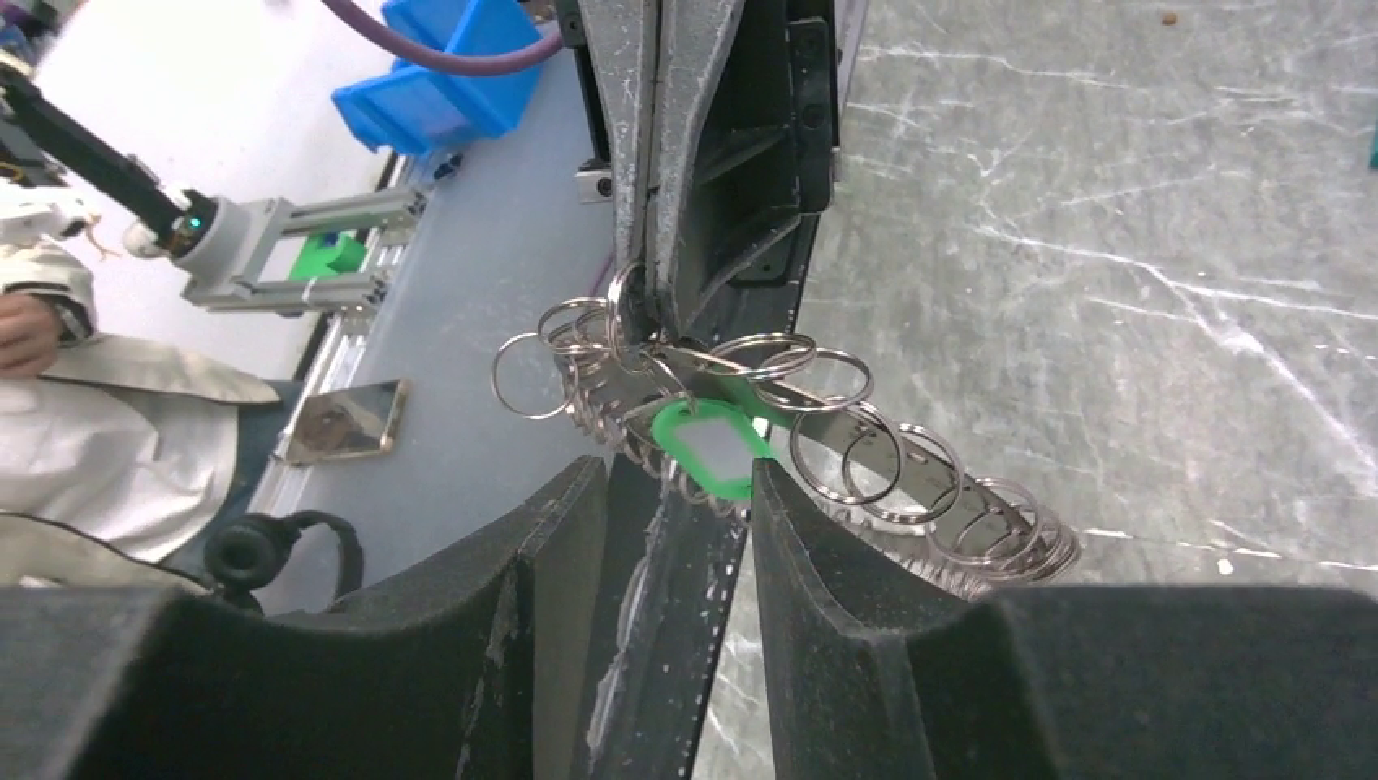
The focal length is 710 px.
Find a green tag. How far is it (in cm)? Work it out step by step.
Pixel: (710, 439)
Edge pixels: (688, 472), (744, 413)
Size in the image = √((744 - 688)² + (472 - 413)²) = 81 px
Physical size ≈ 1.8 cm
Distance from the camera = focal length · physical size / size in the image = 710 · 1.8 / 81 = 15.8 cm
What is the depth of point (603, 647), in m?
0.47
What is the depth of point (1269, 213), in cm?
39.2
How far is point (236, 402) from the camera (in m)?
1.01
